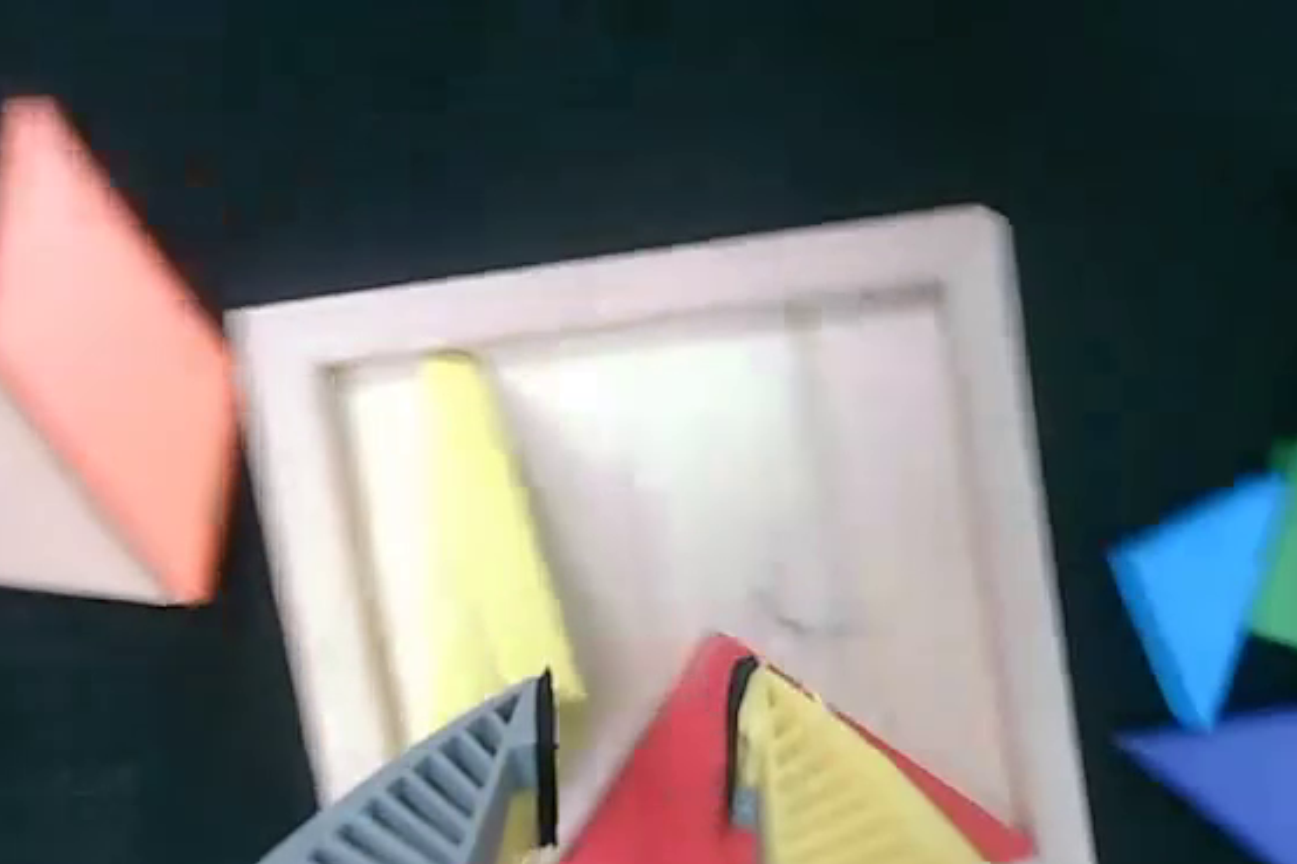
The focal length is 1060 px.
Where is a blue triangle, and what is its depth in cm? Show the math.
Location: (1192, 572)
Edges: (1110, 562), (1251, 607)
Size in pixels = √((1251 - 1110)² + (607 - 562)²) = 148 px
Real size ≈ 2.6 cm
Distance from the camera = focal length × real size / size in pixels = 1060 × 2.6 / 148 = 18.6 cm
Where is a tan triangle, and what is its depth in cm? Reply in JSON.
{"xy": [8, 516], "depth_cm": 16.0}
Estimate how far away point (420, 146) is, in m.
0.169
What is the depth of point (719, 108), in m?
0.177
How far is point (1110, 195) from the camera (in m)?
0.187
